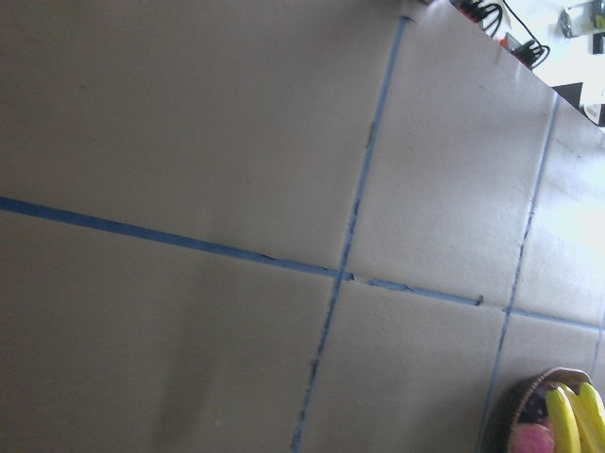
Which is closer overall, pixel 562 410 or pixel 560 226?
pixel 562 410

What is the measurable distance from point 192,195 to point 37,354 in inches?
7.38

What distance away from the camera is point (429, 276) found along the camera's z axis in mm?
632

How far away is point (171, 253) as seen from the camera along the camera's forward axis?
0.418m

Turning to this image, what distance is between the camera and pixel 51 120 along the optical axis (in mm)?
353

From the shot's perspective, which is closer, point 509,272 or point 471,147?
point 471,147

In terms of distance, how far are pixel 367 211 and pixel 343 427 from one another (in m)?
0.278

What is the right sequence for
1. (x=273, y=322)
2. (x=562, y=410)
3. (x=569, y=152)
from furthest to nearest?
(x=569, y=152)
(x=562, y=410)
(x=273, y=322)

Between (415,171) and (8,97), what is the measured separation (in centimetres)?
45.9

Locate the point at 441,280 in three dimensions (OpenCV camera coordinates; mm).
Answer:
(205, 77, 650)

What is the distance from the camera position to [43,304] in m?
0.361

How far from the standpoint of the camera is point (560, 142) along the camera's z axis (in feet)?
2.638

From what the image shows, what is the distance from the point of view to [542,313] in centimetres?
82.5

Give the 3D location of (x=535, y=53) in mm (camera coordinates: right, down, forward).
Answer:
(417, -315, 785)

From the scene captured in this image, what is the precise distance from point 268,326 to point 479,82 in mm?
475

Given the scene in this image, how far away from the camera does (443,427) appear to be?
2.245 feet

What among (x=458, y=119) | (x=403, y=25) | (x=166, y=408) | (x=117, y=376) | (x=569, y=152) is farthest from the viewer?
(x=569, y=152)

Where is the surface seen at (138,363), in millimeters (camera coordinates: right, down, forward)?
(-153, 126, 410)

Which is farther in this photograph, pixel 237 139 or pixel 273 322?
pixel 273 322

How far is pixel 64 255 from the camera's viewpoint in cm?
36.7

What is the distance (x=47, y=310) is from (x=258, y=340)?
8.19 inches

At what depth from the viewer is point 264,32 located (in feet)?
1.484

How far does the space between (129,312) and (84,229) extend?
0.279ft
